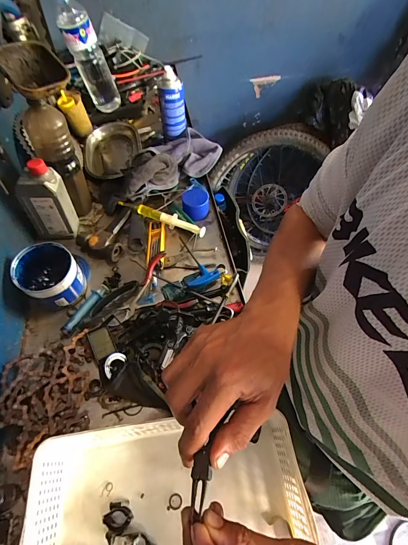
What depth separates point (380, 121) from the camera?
0.802ft

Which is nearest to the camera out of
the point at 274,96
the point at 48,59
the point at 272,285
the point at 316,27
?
the point at 272,285

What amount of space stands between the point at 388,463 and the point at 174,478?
0.29m

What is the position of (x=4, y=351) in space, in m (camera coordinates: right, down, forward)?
(-0.333, 0.133, 0.491)

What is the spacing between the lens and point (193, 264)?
2.145 feet

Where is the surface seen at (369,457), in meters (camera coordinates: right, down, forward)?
(0.164, 0.183, 0.291)

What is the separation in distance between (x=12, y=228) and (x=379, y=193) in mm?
624

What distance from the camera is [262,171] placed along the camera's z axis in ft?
4.67

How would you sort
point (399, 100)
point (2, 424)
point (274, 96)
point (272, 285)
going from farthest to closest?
point (274, 96) → point (2, 424) → point (272, 285) → point (399, 100)

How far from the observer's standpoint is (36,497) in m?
0.36

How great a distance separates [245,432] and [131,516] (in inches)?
11.22

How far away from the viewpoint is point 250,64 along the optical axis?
1.20m

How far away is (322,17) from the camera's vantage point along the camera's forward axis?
3.579 feet

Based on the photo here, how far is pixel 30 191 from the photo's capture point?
22.01 inches

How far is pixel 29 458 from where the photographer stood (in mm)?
418

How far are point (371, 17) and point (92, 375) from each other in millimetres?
1492

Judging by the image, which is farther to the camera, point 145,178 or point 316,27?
point 316,27

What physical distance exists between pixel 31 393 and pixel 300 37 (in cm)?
144.6

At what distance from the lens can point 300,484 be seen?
14.07 inches

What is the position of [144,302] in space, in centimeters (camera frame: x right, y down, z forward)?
(-11.8, 6.0, 58.1)

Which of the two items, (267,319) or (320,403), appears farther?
(320,403)

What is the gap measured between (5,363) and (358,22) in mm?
1523

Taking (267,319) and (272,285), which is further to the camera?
(272,285)
